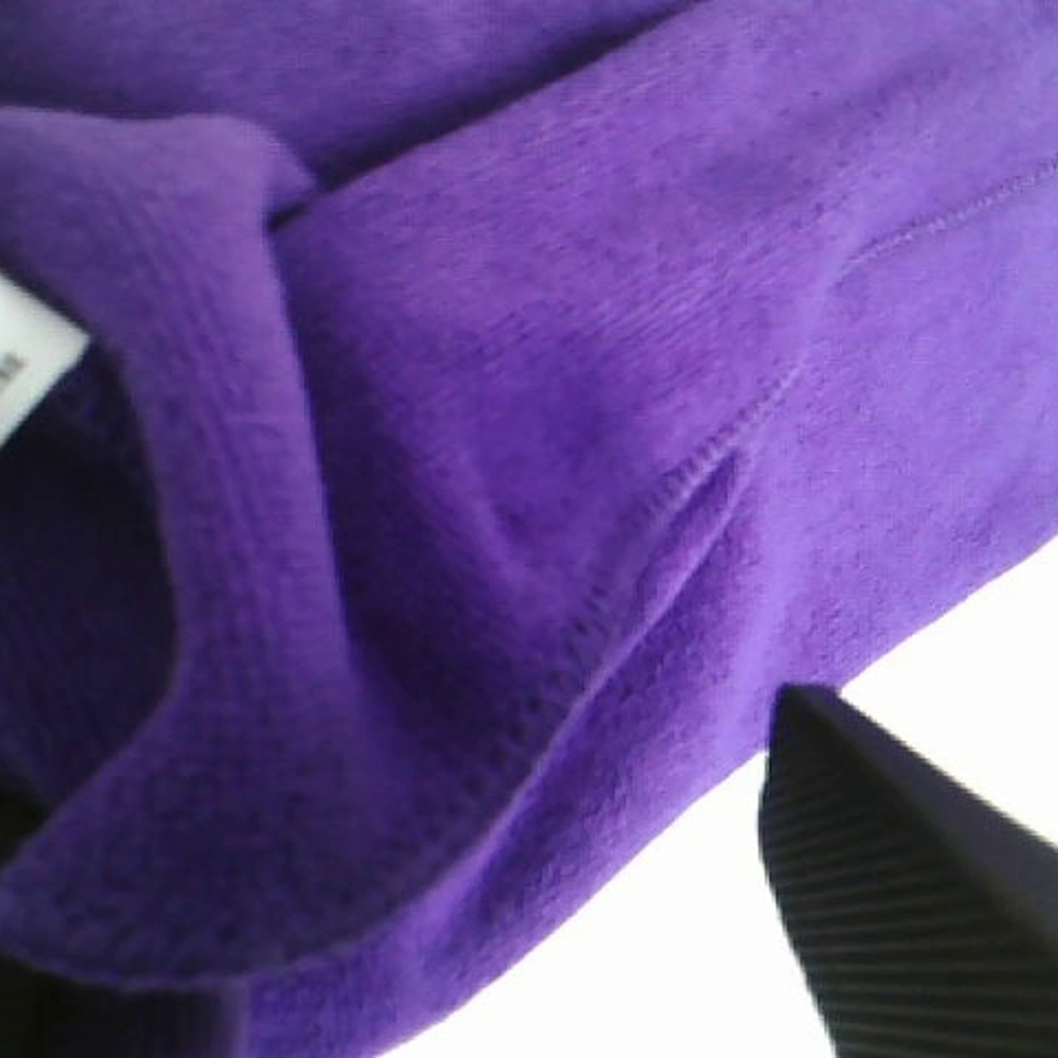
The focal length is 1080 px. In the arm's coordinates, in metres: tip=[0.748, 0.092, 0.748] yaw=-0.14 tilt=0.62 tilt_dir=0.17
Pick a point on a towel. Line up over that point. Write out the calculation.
Towel: at (587, 397)
Going straight down, the gripper lands at: (362, 710)
Gap right in the picture ≈ 0.019 m
Gap up in the picture ≈ 0.040 m
Picture right, in the arm's axes = (cos(yaw), sin(yaw)) = (cos(-0.14), sin(-0.14)) = (0.990, -0.140)
Picture up, in the arm's axes = (-sin(yaw), cos(yaw)) = (0.140, 0.990)
Move = gap right * picture right + gap up * picture up = 0.019 * (0.990, -0.140) + 0.040 * (0.140, 0.990) = (0.024, 0.037) m
New position = tip + move = (0.748, 0.092) + (0.024, 0.037) = (0.772, 0.129) m
Distance to move = sqrt(0.024^2 + 0.037^2) = 0.044 m
Lined up before the move (within 0.02 m)? 0.044 >= 0.02, so no
